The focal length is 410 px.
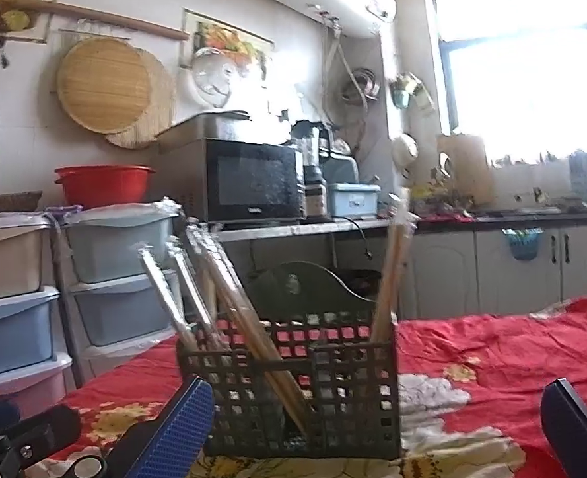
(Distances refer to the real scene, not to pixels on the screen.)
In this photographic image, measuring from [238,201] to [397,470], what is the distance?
1.085 metres

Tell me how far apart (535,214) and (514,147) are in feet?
2.504

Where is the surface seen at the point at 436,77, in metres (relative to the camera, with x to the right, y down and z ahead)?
(0.896, -1.094, 2.422)

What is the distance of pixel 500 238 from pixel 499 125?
0.976m

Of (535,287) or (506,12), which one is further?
(506,12)

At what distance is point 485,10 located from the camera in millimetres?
2275

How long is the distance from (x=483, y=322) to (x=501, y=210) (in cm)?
176.9

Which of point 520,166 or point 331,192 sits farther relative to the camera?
point 520,166

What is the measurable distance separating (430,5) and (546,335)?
275.5 cm

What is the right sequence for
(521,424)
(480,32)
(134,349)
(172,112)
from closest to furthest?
(521,424)
(134,349)
(172,112)
(480,32)

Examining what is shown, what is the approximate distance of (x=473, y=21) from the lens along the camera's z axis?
234.0 centimetres

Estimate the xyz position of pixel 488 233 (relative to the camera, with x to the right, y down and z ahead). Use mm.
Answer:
(904, -38, 1743)

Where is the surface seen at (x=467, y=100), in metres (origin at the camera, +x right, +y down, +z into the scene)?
(1.104, -0.944, 2.399)

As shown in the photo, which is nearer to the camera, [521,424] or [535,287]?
[521,424]

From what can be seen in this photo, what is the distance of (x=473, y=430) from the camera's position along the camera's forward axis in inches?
11.59

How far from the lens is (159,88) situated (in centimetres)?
144.7

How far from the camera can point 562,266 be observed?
1.520 meters

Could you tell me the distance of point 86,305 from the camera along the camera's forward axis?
0.933m

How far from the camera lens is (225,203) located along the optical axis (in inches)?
48.85

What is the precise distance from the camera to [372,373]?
0.281 metres

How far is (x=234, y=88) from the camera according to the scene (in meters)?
1.660

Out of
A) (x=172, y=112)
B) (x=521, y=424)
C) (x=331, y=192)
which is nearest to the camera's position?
(x=521, y=424)

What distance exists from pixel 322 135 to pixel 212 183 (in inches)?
26.20
